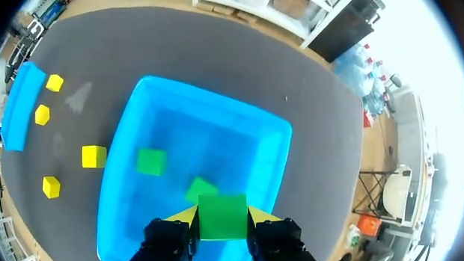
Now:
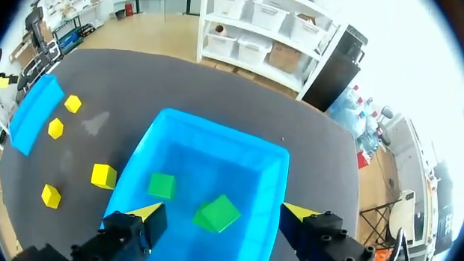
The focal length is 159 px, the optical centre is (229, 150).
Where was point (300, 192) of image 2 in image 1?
[301, 163]
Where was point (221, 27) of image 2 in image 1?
out of view
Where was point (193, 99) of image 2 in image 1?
[181, 53]
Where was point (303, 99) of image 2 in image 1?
[308, 47]
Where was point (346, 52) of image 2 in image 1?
[360, 10]
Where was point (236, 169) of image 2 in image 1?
[231, 135]
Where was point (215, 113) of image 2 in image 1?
[208, 68]
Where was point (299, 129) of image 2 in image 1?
[305, 88]
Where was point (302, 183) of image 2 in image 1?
[303, 151]
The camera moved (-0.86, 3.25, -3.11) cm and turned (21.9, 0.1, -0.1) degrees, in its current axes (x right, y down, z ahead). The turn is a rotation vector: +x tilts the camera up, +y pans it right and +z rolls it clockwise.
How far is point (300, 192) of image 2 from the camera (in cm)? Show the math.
Same point in image 1: (301, 163)
Lens distortion: too large to triangulate
Estimated depth ≈ 24.1 cm
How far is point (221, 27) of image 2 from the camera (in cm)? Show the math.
Same point in image 1: out of view, so can't triangulate
Estimated depth ≈ 100.6 cm
